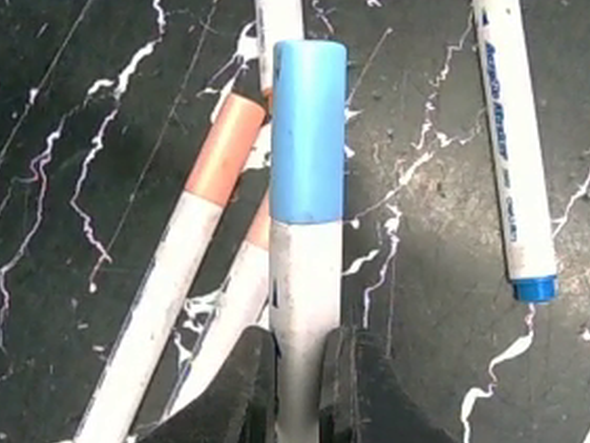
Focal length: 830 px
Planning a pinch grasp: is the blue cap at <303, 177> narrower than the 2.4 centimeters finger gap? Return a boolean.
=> true
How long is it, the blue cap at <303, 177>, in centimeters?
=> 2.9 centimeters
